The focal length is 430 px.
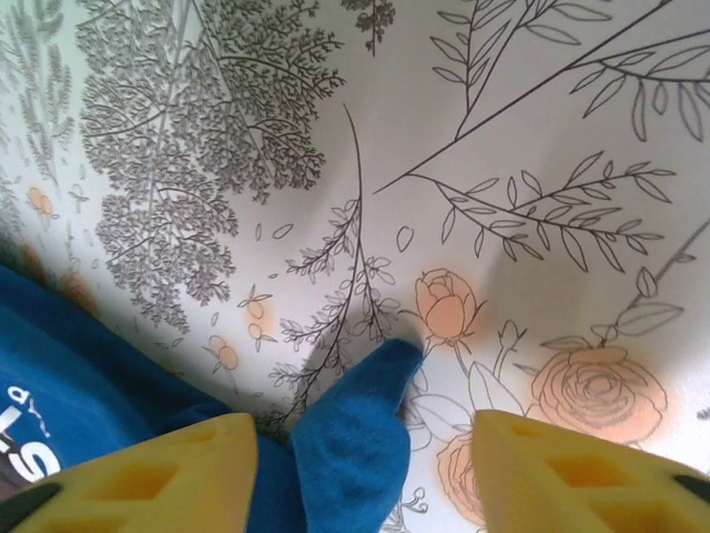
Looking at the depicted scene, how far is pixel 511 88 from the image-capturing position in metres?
0.085

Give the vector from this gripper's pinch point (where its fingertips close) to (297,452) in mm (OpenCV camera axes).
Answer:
(-18, 16, 26)

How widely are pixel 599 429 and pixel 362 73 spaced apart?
99 mm

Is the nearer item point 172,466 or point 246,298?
point 172,466

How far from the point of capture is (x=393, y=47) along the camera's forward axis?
3.68 inches

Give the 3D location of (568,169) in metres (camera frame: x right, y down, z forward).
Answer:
(0.041, -0.019, 0.085)

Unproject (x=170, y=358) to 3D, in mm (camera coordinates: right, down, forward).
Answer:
(-81, 39, 185)

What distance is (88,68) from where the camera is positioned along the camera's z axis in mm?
146

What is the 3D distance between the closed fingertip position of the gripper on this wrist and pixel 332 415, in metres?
0.022

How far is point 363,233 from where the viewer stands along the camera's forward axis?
0.114 m

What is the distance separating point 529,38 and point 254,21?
0.067 meters

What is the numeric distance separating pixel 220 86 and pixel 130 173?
5.8cm

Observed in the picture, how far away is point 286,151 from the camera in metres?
0.117

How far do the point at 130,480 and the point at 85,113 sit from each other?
139 millimetres

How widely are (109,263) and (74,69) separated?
76 mm

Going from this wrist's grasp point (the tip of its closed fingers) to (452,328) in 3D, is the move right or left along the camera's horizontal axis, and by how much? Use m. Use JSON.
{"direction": "right", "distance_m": 0.023}

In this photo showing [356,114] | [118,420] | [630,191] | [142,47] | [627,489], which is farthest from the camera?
[118,420]

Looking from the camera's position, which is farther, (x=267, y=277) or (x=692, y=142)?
(x=267, y=277)

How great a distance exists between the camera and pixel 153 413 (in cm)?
16.8

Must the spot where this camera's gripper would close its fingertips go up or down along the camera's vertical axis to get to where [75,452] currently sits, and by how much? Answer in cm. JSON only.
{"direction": "down", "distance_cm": 7.2}

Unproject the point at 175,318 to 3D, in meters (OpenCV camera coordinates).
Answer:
(-0.073, 0.021, 0.172)

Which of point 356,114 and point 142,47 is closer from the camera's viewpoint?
point 356,114

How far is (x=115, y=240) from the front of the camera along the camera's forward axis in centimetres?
17.4

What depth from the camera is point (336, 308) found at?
0.419 ft

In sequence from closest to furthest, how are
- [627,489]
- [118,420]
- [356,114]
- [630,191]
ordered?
[627,489] < [630,191] < [356,114] < [118,420]

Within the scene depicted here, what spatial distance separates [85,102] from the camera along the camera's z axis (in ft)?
0.502
